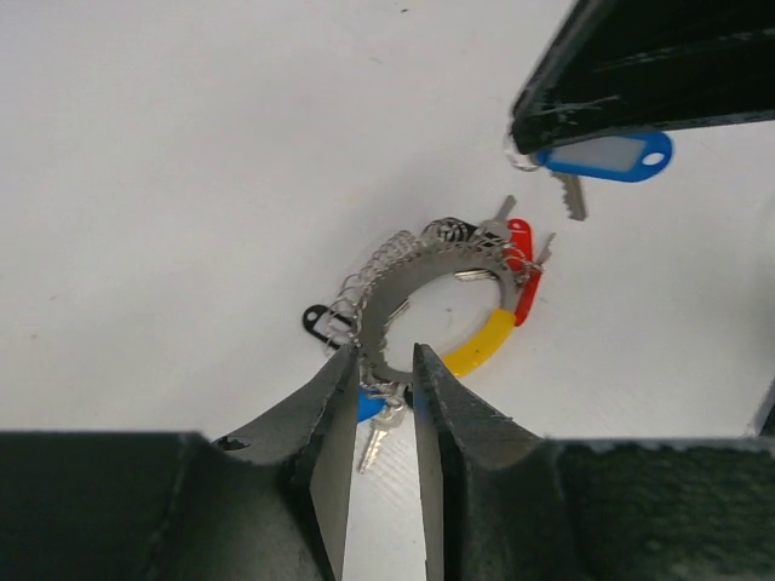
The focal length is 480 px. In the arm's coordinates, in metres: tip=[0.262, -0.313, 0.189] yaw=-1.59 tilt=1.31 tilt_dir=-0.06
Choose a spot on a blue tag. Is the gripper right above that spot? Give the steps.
Blue tag: at (633, 157)
Spot straight below the gripper: (353, 433)
Gap right in the image ≈ 0.086 m
Gap up in the image ≈ 0.071 m
Image right, in the arm's axes = (cos(yaw), sin(yaw)) = (cos(-1.59), sin(-1.59)) = (-0.019, -1.000)
Image up, in the arm's axes = (-sin(yaw), cos(yaw)) = (1.000, -0.019)
Move = gap right * image right + gap up * image up = 0.086 * (-0.019, -1.000) + 0.071 * (1.000, -0.019) = (0.069, -0.087) m
Target = tip + move = (0.262, -0.313) + (0.069, -0.087) = (0.331, -0.400) m
Distance to move = sqrt(0.069^2 + (-0.087)^2) = 0.111 m
Lined up (within 0.02 m)? 0.111 >= 0.02, so no
